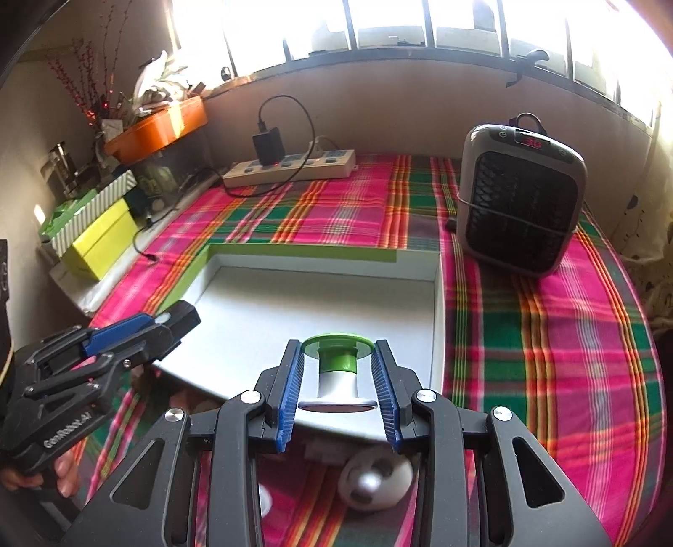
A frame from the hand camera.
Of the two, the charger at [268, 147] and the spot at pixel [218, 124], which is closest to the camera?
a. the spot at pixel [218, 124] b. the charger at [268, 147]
b
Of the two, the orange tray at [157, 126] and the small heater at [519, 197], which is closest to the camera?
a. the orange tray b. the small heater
b
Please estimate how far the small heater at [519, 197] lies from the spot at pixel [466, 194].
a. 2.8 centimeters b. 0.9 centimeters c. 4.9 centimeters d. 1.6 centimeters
c
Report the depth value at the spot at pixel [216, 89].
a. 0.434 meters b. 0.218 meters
a
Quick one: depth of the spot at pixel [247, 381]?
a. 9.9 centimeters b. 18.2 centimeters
b
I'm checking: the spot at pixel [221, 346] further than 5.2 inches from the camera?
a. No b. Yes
b
